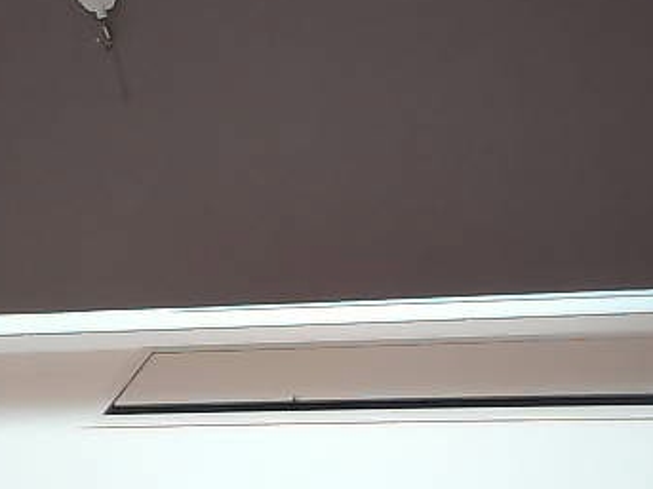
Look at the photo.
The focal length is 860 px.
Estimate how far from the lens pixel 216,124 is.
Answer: Looks like 60.1 cm.
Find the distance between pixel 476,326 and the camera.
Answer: Maybe 61.4 cm.
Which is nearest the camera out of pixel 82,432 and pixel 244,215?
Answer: The closer one is pixel 82,432.
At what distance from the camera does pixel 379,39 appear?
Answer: Roughly 56.6 cm.
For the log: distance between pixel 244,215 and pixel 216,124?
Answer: It's about 6.7 cm.
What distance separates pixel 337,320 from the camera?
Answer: The depth is 64.6 cm.
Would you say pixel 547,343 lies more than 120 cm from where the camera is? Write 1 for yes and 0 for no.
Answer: 0
